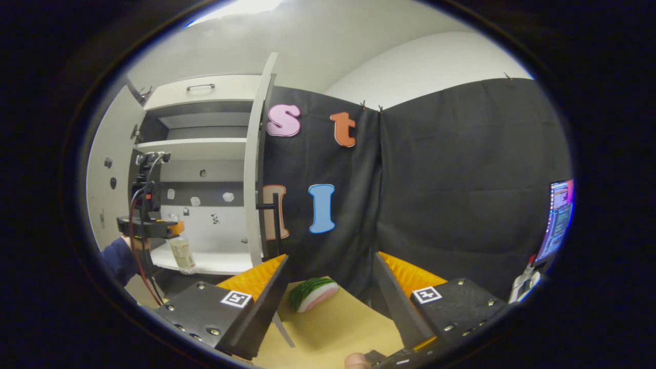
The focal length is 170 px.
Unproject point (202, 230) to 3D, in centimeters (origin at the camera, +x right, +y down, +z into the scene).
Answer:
(-59.5, 22.7, 58.1)

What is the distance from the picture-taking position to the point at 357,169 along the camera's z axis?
100.7 cm

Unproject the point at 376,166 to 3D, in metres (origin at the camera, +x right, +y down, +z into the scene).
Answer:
(0.319, -0.163, 1.062)

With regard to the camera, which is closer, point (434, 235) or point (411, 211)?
point (434, 235)

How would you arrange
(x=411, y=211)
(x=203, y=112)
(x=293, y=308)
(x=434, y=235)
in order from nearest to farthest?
(x=203, y=112)
(x=293, y=308)
(x=434, y=235)
(x=411, y=211)

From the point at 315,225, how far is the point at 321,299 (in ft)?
1.547

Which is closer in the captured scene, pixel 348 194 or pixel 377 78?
pixel 348 194

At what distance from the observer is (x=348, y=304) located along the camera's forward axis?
2.059 ft

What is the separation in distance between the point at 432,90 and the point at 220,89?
3.918ft

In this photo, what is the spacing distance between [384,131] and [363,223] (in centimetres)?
74.3

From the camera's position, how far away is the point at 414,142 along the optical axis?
0.868 m

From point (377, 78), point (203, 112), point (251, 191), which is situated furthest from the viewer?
point (377, 78)

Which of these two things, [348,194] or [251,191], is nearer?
[251,191]

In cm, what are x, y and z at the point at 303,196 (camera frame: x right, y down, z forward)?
(-14.2, 5.1, 87.5)

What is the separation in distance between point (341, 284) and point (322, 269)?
0.775 feet

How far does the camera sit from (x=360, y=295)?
3.544ft

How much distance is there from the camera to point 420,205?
2.709 feet

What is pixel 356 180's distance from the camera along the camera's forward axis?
100.4 cm

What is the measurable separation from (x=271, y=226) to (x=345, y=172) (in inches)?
21.49

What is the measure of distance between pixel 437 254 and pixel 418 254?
11.9 cm

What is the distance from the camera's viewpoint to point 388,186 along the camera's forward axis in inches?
39.96

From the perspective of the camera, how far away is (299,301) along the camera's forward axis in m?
0.566

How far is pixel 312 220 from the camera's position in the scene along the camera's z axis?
2.995ft
